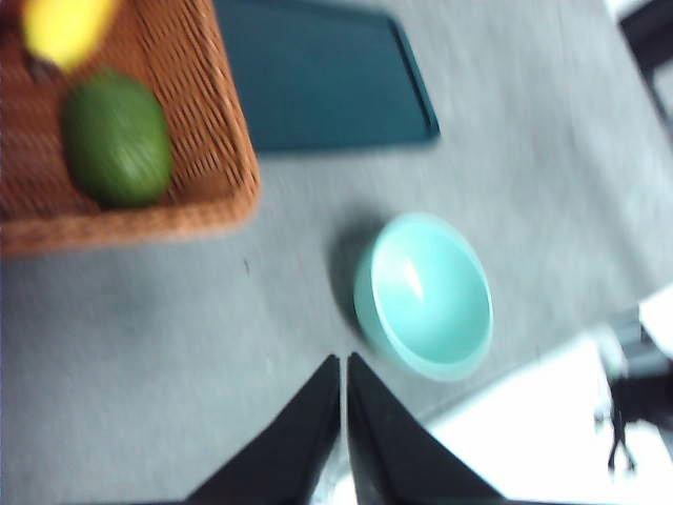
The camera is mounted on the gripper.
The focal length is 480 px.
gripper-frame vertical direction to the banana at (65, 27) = up
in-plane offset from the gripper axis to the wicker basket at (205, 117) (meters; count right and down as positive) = (-0.09, -0.05)
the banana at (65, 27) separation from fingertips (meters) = 0.27
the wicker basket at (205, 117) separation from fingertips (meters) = 0.23
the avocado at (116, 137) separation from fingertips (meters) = 0.21
